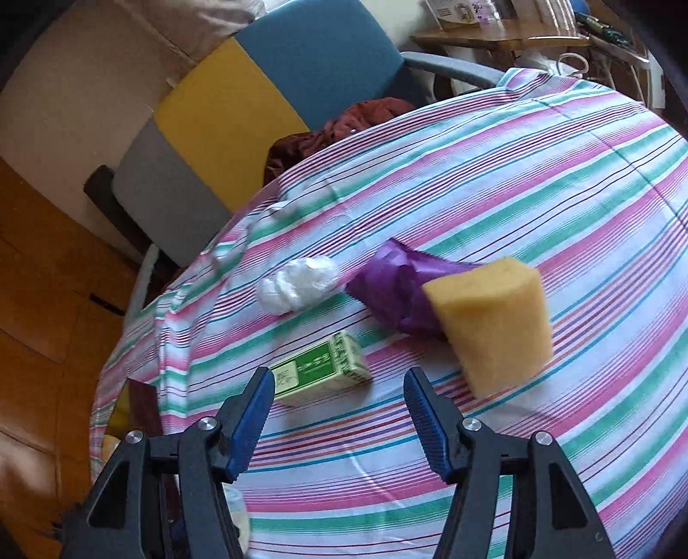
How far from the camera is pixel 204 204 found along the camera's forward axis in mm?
804

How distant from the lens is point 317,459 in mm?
174

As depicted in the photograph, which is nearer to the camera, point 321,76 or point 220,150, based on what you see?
point 321,76

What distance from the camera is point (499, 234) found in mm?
180

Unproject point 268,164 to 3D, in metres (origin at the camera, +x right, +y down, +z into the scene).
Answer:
(-0.155, -0.299, 0.513)

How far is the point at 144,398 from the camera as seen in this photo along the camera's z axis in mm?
295

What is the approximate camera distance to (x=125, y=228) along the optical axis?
86.3cm

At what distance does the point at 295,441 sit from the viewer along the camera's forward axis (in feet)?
0.62

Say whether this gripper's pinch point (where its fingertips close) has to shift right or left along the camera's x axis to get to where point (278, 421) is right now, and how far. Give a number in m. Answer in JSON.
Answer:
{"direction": "left", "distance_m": 0.052}

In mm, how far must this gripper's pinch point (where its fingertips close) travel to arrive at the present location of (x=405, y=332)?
73

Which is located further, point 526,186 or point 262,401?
point 526,186

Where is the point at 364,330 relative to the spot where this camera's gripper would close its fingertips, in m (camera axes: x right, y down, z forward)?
(0.020, -0.012, 0.078)

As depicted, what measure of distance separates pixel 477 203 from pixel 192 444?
0.837 ft

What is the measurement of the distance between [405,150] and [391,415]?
289 mm

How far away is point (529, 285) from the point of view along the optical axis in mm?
101

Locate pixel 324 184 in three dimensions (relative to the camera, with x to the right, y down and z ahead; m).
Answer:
(-0.017, -0.140, 0.299)

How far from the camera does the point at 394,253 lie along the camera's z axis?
0.630 ft

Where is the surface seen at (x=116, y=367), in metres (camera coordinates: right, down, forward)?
(-0.620, 0.187, 0.527)

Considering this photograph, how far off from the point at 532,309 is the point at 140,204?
45.29 inches

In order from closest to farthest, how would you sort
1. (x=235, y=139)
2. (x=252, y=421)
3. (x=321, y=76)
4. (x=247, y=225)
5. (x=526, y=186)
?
(x=252, y=421) < (x=526, y=186) < (x=247, y=225) < (x=321, y=76) < (x=235, y=139)

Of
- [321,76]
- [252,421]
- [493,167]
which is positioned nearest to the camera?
[252,421]

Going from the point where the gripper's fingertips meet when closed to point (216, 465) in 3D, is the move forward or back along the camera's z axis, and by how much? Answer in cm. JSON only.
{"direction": "back", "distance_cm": 7.0}

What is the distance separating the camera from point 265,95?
57.4cm

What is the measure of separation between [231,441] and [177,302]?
0.42m

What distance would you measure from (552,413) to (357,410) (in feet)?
0.45

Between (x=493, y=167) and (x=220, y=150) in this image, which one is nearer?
(x=493, y=167)

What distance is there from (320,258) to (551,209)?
0.693ft
